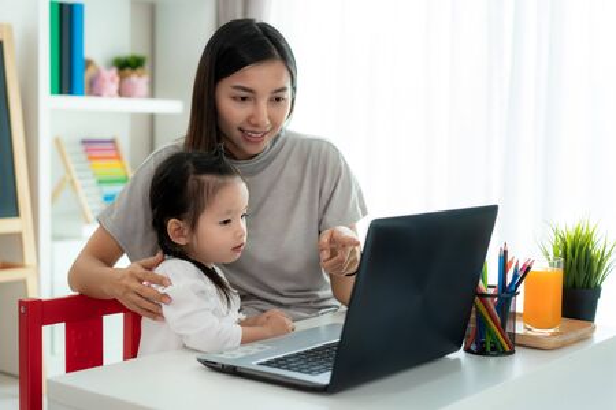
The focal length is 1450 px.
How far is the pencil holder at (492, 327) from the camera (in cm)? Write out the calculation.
Opposite edges: (487, 291), (487, 355)
Real size ≈ 11.5 cm
Size in pixels = 355 − 291 = 64 px
Depth = focal length × real size / size in pixels = 1450 × 11.5 / 64 = 260.5 cm
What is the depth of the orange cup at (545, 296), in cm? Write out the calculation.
Opposite edges: (544, 267), (542, 333)
Real size ≈ 12.4 cm
Size in pixels = √((544 − 542)² + (333 − 267)²) = 66 px
Depth = focal length × real size / size in pixels = 1450 × 12.4 / 66 = 272.4 cm
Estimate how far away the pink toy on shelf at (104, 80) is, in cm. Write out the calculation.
Opposite edges: (90, 83), (119, 83)
Real size ≈ 10.6 cm
Size in pixels = 119 − 90 = 29 px
Depth = focal length × real size / size in pixels = 1450 × 10.6 / 29 = 530.0 cm
